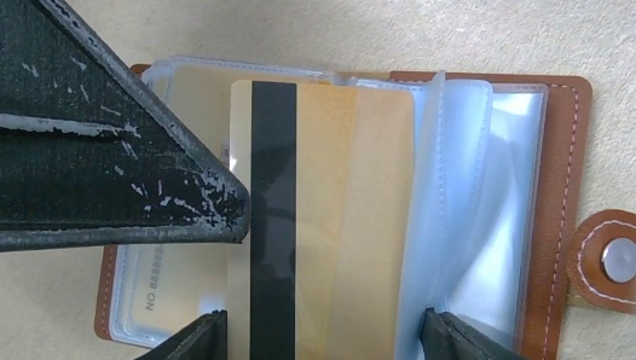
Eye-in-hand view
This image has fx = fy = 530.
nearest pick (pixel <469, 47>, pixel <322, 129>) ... pixel <322, 129>
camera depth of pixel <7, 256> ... 9.1 in
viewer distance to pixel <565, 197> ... 5.6 in
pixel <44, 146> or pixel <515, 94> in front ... pixel <44, 146>
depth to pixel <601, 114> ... 5.7 in
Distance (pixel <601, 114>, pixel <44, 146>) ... 5.5 in
